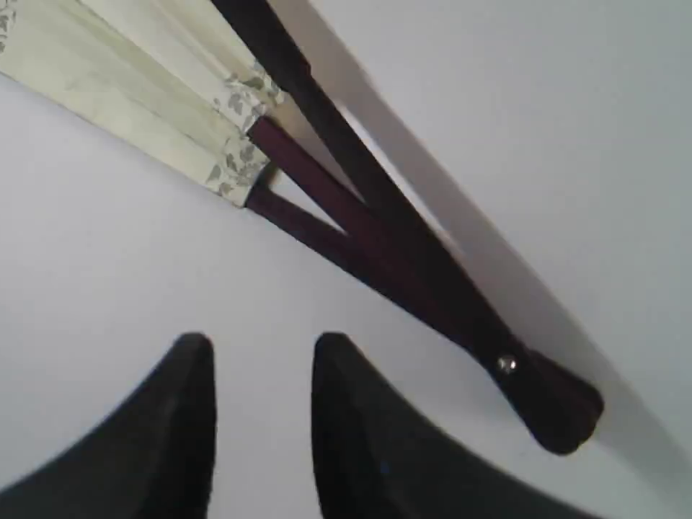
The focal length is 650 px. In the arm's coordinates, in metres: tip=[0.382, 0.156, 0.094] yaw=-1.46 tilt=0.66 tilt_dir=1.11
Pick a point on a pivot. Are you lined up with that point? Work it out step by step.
Pivot: at (506, 364)
Spot straight below the gripper: (425, 320)
Error right in the picture ≈ 0.027 m
Error up in the picture ≈ -0.006 m
Picture right, in the arm's axes = (cos(yaw), sin(yaw)) = (cos(-1.46), sin(-1.46)) = (0.111, -0.994)
Picture up, in the arm's axes = (-sin(yaw), cos(yaw)) = (0.994, 0.111)
Move = error right × picture right + error up × picture up = 0.027 × (0.111, -0.994) + (-0.006) × (0.994, 0.111) = (-0.003, -0.028) m
Target = tip + move = (0.382, 0.156) + (-0.003, -0.028) = (0.379, 0.128) m
Length of the move = √((-0.003)² + (-0.028)²) = 0.028 m
Lined up (within 0.02 m)? 0.028 ≥ 0.02, so no
